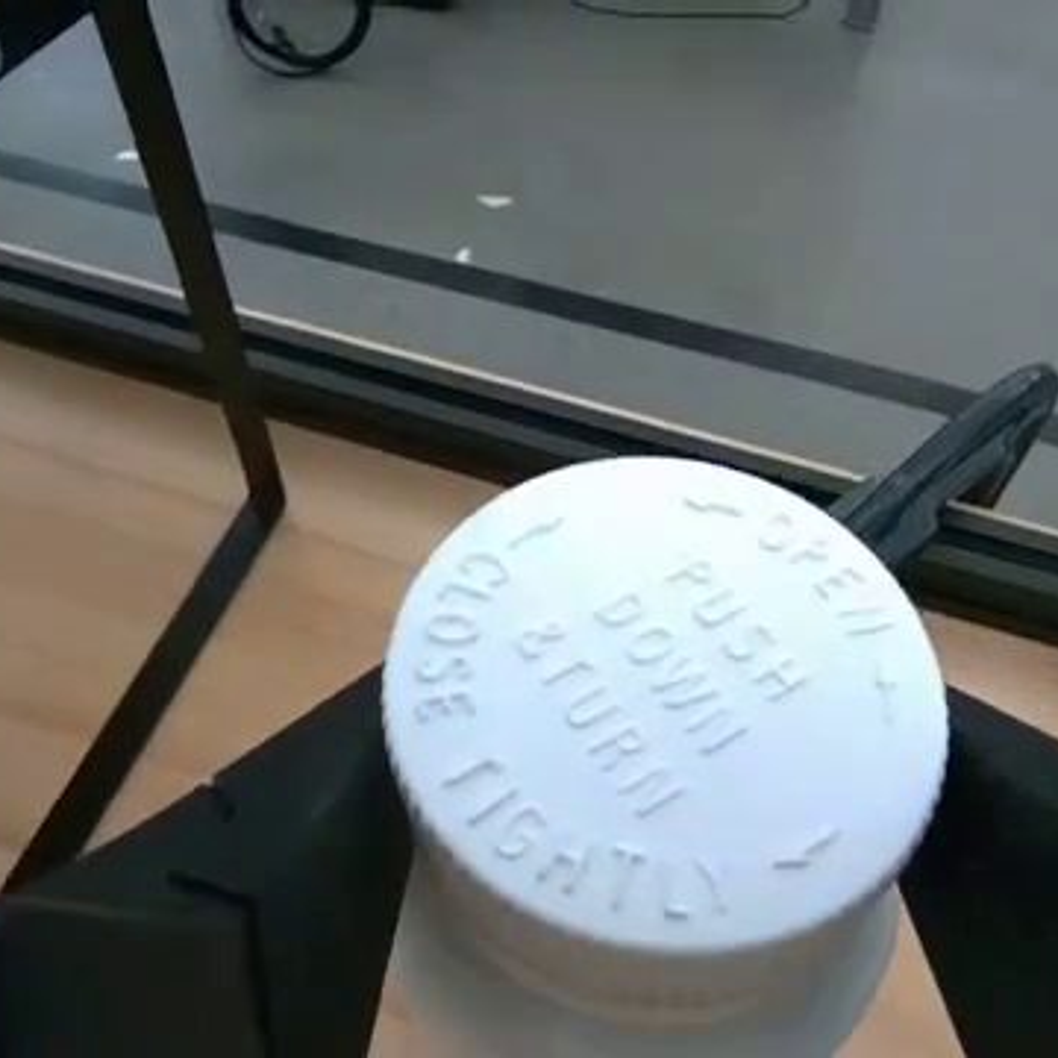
Question: Grasp planning: width of the white cap, in centimetres?
Answer: 5.0 centimetres

Question: camera to the white cap distance pls
Give it in centimetres.
Answer: 8.4 centimetres

